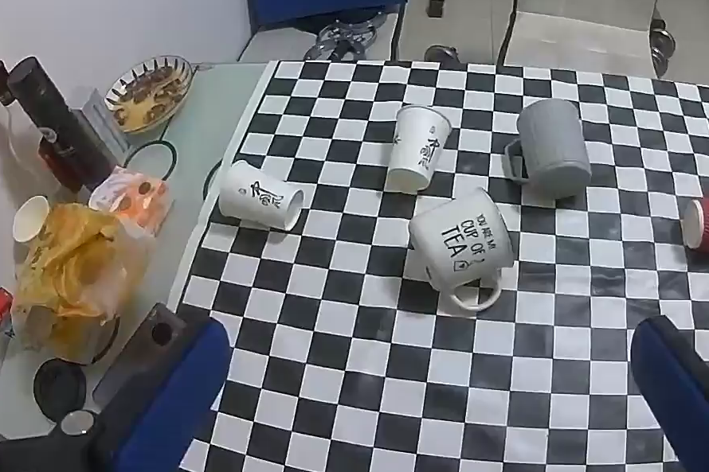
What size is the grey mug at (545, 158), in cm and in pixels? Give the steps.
Physical span ≈ 12.9 cm
Endpoints: (534, 102), (554, 202)
Span in pixels = √((554 − 534)² + (202 − 102)²) = 102 px
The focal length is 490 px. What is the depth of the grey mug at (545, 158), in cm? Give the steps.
Distance = focal length × physical span ÷ span in pixels = 490 × 12.9 ÷ 102 = 62.0 cm
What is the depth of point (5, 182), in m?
0.494
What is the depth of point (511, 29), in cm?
132.7
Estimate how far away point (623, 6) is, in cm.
127.2
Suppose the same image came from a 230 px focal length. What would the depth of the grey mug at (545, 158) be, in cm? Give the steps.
Distance = focal length × physical span ÷ span in pixels = 230 × 12.9 ÷ 102 = 29.1 cm
